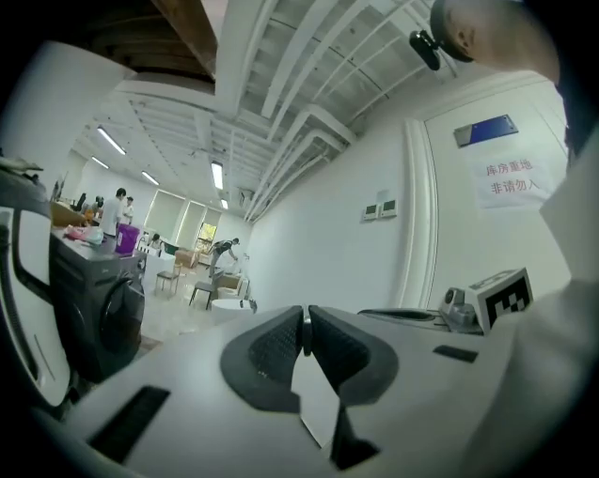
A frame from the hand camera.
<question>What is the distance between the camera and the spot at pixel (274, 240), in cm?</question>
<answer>228.1 centimetres</answer>
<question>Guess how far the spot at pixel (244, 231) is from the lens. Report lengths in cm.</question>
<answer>403.8 centimetres</answer>
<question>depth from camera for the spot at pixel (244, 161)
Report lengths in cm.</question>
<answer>226.4 centimetres</answer>
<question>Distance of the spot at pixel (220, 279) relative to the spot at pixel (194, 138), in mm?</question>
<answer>2600 millimetres</answer>
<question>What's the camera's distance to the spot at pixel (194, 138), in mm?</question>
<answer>1709 millimetres</answer>
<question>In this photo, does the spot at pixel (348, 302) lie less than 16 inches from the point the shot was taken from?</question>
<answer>nope</answer>
